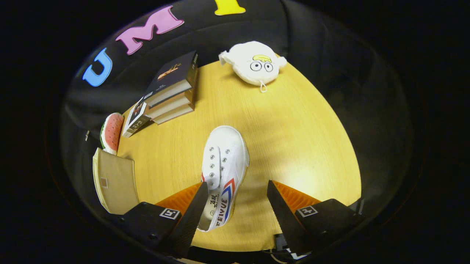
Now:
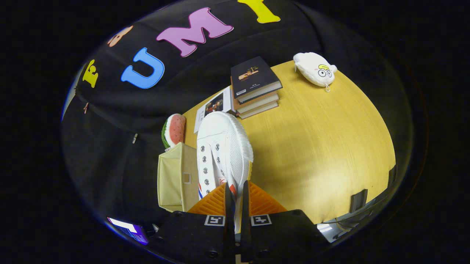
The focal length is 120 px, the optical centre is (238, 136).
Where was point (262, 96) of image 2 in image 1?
[169, 99]
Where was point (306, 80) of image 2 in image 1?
[238, 77]
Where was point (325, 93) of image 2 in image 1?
[259, 94]
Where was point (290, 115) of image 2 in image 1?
[201, 123]
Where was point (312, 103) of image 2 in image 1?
[234, 107]
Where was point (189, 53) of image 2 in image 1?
[134, 50]
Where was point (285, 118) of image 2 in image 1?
[194, 126]
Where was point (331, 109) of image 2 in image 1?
[259, 116]
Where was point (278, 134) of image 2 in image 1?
[182, 146]
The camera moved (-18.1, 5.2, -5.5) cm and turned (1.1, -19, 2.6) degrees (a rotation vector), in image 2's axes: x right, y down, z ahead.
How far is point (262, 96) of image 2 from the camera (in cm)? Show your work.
Same point in image 1: (169, 99)
Lens distortion: too large to triangulate
Depth by eye ≈ 39.1 cm
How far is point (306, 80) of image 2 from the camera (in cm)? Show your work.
Same point in image 1: (238, 77)
Lens distortion: too large to triangulate
Depth by eye ≈ 41.6 cm
